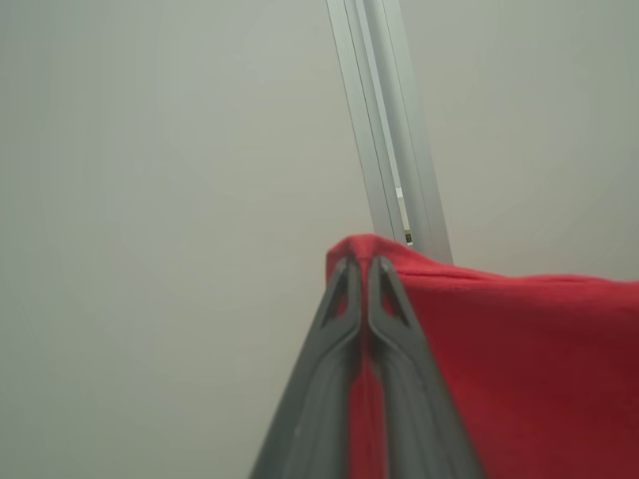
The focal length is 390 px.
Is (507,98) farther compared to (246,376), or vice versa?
(507,98)

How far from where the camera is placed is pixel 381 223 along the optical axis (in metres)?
0.388

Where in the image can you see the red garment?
(623, 381)

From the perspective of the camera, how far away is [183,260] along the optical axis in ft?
1.180

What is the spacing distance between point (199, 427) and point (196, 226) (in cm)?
17.6

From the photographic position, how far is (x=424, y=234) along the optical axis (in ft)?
1.290

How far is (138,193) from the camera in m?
0.359

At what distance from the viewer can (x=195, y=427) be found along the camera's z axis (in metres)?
0.351

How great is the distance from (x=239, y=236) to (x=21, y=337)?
0.634 ft

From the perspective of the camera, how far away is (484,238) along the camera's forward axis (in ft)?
1.305

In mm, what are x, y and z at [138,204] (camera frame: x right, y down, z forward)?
(-157, -31, 359)

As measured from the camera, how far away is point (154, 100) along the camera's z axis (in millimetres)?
366

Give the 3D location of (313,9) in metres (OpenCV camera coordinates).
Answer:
(-0.006, -0.230, 0.387)

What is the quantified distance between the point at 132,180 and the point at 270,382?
217mm

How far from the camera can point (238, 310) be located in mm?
361

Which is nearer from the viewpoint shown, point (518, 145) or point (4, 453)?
point (4, 453)

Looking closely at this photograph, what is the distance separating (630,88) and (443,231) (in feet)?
0.998
